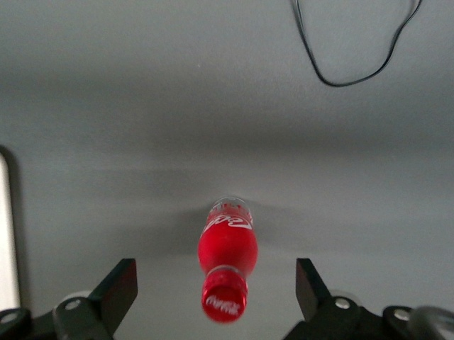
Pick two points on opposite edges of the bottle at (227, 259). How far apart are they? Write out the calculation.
True span ~ 4.2 cm
Opposite edges: (198, 259), (256, 259)
Span in the image = 256 - 198 = 58 px
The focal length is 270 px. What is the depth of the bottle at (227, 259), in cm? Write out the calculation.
Distance = focal length * true span / span in the image = 270 * 4.2 / 58 = 19.6 cm
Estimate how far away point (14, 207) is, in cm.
33.0
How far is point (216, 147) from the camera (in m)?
0.324
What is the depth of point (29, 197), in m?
0.329
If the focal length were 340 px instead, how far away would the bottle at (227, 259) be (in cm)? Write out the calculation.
Distance = focal length * true span / span in the image = 340 * 4.2 / 58 = 24.6 cm
